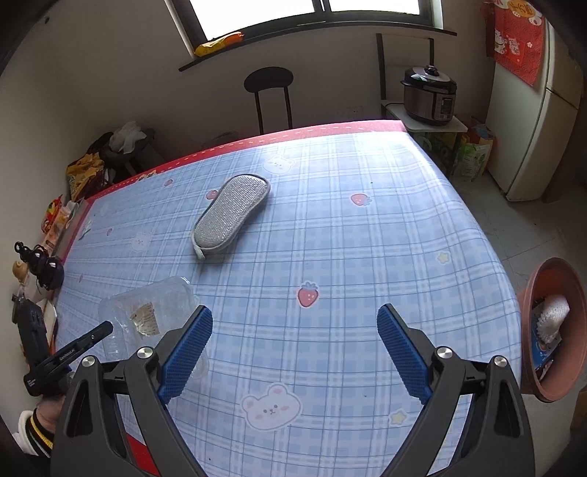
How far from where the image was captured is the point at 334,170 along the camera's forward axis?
362 millimetres

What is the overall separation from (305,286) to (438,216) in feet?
0.66

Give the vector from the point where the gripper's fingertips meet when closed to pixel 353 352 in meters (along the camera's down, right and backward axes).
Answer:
(0.078, 0.063, -0.084)

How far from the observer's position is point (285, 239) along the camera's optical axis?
311mm

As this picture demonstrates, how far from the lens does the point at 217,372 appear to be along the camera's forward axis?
23.2 centimetres

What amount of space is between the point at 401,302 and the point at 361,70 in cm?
125.5

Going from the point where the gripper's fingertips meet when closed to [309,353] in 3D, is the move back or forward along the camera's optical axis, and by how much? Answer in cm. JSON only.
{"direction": "forward", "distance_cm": 9.5}

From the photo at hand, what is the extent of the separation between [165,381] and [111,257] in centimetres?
51.4

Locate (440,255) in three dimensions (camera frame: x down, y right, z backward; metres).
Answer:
(0.013, 0.180, -0.234)

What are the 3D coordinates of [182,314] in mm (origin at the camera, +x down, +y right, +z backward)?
(75, -119, -215)

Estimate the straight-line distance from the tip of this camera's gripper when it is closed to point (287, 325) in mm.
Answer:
131

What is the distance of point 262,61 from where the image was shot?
2.835ft

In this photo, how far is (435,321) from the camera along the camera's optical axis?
0.20 m

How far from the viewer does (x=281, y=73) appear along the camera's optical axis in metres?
0.79

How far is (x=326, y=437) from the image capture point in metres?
0.17

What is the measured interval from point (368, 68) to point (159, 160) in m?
1.35

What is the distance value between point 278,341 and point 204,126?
52.00 inches

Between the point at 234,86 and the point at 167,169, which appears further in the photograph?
the point at 234,86

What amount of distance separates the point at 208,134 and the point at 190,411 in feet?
4.54

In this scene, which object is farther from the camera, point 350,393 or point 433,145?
point 433,145

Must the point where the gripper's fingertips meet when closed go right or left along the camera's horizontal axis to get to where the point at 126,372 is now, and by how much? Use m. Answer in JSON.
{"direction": "left", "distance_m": 0.061}

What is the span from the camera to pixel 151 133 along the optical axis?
99.6 centimetres

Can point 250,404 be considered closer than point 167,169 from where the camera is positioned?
Yes

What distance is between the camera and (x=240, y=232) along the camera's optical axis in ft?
1.11

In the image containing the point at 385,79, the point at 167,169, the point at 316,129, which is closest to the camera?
the point at 316,129

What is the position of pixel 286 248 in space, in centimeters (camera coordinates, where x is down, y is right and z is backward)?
(0.6, -0.8, -30.3)

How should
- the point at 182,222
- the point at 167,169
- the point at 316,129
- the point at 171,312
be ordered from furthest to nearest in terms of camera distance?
the point at 167,169, the point at 316,129, the point at 182,222, the point at 171,312
